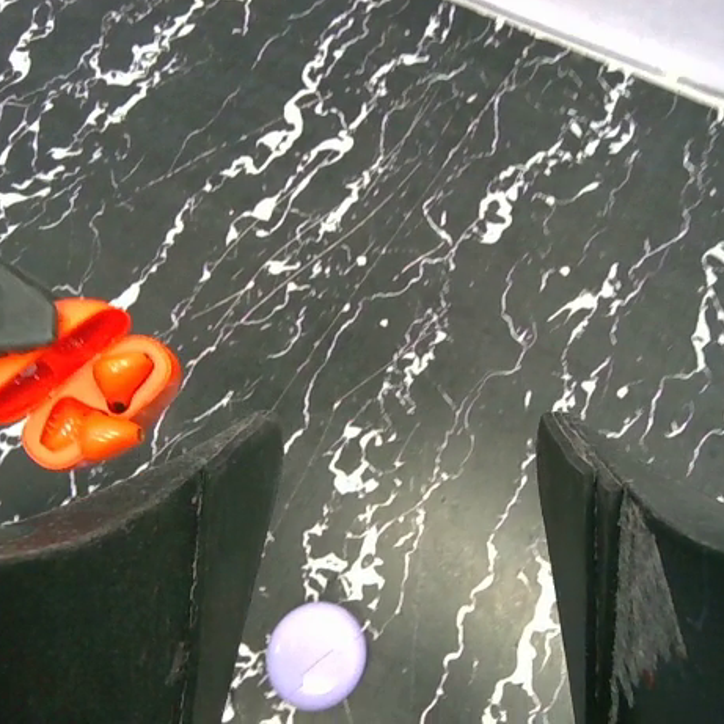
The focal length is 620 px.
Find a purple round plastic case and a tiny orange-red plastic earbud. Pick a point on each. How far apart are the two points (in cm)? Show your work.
Purple round plastic case: pixel (318, 649), depth ≈ 30.3 cm
Tiny orange-red plastic earbud: pixel (121, 371), depth ≈ 18.3 cm
Offset in the image plane ≈ 14.5 cm
Depth offset = 30.3 - 18.3 = 12.0 cm
Total distance = √(offset in the image plane² + depth offset²) = √(14.5² + 12.0²) = 18.8 cm
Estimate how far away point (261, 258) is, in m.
0.41
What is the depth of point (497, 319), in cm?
40.0
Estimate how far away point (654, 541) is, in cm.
7.5
